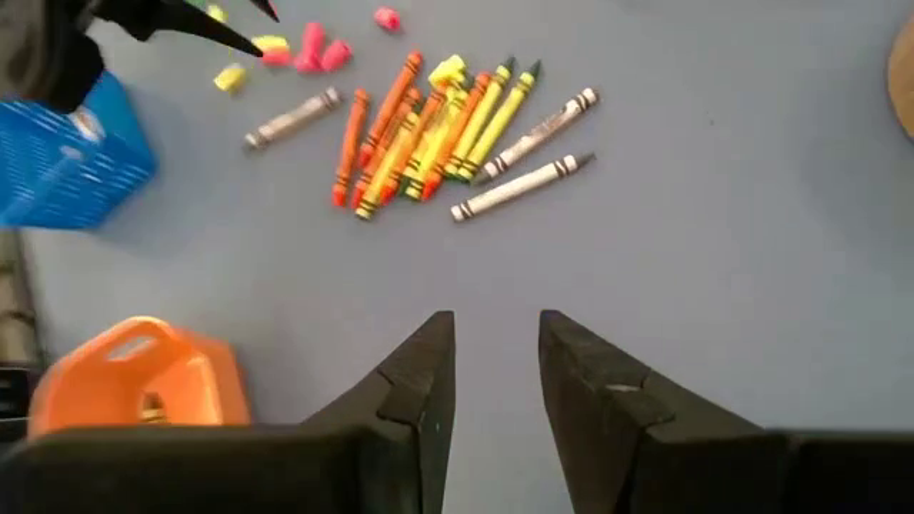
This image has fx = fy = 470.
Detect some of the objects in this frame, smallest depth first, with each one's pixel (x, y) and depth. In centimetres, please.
white crayon: [567, 166], 26.7 cm
white crayon: [574, 107], 27.4 cm
yellow crayon: [500, 120], 28.7 cm
yellow crayon: [480, 114], 29.3 cm
yellow crayon: [414, 187], 29.4 cm
orange plastic basket: [113, 377], 29.6 cm
orange crayon: [483, 80], 29.8 cm
yellow crayon: [370, 202], 30.0 cm
orange crayon: [436, 100], 30.6 cm
orange crayon: [412, 99], 31.4 cm
orange crayon: [413, 63], 32.0 cm
orange crayon: [362, 100], 32.7 cm
blue plastic basket: [57, 172], 33.4 cm
white crayon: [326, 102], 34.3 cm
pink eraser cap: [339, 52], 34.4 cm
pink eraser cap: [306, 62], 35.1 cm
pink eraser cap: [313, 33], 35.6 cm

